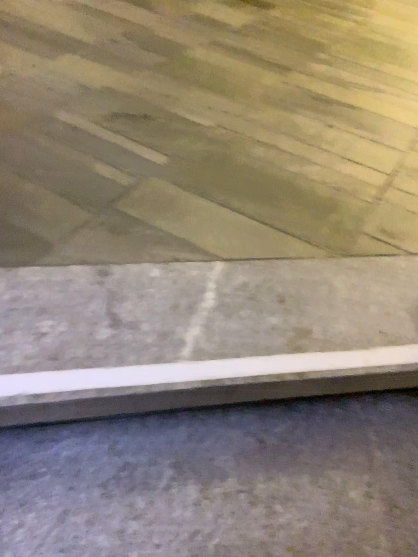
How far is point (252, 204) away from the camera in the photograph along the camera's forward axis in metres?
1.46

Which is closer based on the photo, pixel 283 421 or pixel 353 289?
pixel 283 421

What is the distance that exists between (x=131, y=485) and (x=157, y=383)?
205mm

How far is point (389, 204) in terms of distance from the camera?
1.58 metres

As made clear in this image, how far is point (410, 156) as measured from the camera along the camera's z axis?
1856 mm

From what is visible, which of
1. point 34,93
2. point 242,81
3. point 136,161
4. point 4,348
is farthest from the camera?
point 242,81

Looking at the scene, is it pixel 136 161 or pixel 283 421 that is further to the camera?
pixel 136 161

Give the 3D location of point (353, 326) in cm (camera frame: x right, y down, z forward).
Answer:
(33, 11, 117)

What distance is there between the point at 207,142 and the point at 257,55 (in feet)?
3.11

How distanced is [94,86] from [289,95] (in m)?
0.80

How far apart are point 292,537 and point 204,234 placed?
0.73 metres

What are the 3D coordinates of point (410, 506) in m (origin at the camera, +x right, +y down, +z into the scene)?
(0.41, 0.46, 1.04)

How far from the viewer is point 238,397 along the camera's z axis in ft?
3.54

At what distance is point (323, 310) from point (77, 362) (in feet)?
1.87

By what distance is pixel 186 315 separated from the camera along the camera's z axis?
3.67 ft

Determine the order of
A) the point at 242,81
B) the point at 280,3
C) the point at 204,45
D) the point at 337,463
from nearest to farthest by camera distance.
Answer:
the point at 337,463 < the point at 242,81 < the point at 204,45 < the point at 280,3

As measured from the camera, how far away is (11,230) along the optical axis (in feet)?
4.09

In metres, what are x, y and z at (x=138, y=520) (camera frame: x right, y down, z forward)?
(-0.13, 0.45, 0.94)

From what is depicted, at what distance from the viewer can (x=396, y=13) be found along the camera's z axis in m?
3.53

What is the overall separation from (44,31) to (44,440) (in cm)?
188

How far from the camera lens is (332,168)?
5.53ft

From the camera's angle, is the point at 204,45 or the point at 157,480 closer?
the point at 157,480

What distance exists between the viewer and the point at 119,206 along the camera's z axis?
4.50 ft
